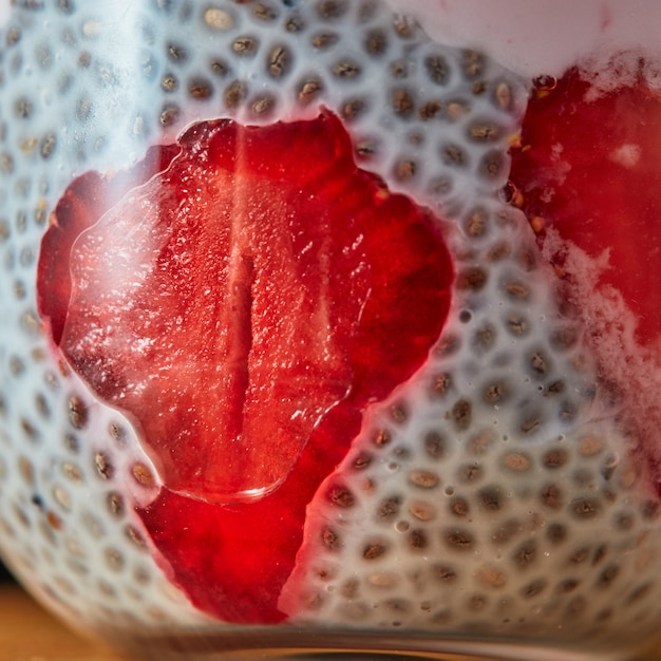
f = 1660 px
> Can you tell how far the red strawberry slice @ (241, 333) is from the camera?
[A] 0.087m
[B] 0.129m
B
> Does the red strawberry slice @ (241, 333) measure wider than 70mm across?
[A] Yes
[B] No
B
